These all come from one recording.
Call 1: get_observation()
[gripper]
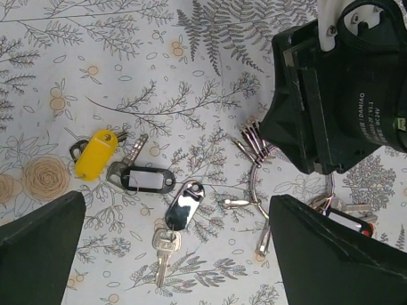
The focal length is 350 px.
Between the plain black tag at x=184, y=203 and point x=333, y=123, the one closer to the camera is point x=333, y=123.
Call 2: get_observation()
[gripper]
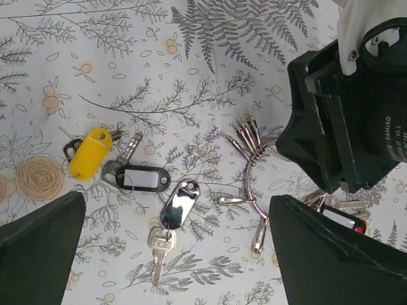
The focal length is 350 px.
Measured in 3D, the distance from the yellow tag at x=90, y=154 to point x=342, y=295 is 244 mm.
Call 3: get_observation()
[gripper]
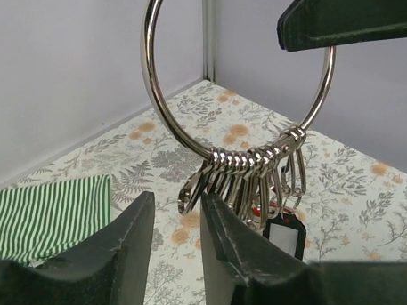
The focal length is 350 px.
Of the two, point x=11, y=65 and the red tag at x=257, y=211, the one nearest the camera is the red tag at x=257, y=211.
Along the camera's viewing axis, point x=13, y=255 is 553 mm out.
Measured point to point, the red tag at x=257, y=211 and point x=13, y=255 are 545 mm apart.
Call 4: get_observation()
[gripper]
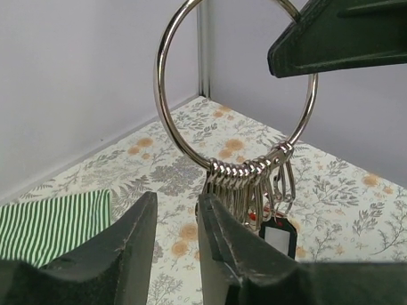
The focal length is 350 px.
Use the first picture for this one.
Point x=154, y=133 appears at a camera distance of 311 mm.
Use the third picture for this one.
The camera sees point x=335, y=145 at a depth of 775 mm.
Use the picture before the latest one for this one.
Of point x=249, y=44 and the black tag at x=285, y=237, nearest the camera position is the black tag at x=285, y=237.
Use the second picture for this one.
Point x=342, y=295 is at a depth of 86 mm.
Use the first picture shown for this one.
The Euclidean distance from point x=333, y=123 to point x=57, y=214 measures 168 mm.
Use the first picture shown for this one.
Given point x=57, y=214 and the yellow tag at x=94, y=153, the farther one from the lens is the yellow tag at x=94, y=153.
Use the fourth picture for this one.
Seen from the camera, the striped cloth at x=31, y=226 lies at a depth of 640 mm.
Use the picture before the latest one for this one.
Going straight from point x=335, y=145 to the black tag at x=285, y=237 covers 648 mm.
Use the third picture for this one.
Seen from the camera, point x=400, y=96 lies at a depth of 700 mm.
